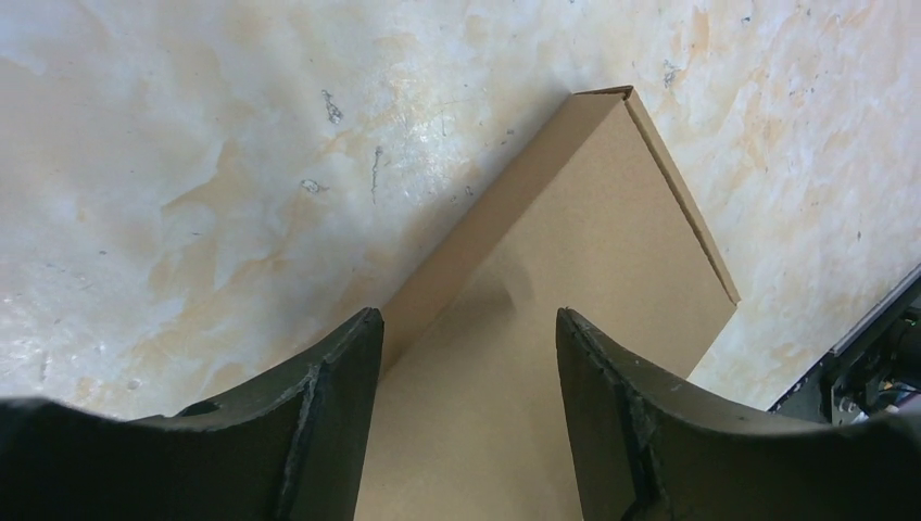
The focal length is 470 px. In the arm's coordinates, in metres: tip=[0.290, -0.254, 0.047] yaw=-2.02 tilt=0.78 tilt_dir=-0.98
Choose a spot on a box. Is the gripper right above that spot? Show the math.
Box: at (583, 238)
Going straight down, the gripper lands at: (462, 317)
Gap right in the picture ≈ 0.048 m
Gap up in the picture ≈ 0.023 m
Picture right, in the arm's axes = (cos(yaw), sin(yaw)) = (cos(-2.02), sin(-2.02)) = (-0.434, -0.901)
Picture up, in the arm's axes = (-sin(yaw), cos(yaw)) = (0.901, -0.434)
Move = gap right × picture right + gap up × picture up = 0.048 × (-0.434, -0.901) + 0.023 × (0.901, -0.434) = (0.000, -0.053) m
Target = tip + move = (0.290, -0.254) + (0.000, -0.053) = (0.290, -0.307) m
Distance to move = √(0.000² + (-0.053)²) = 0.053 m
Lined up (within 0.02 m)? 0.053 ≥ 0.02, so no
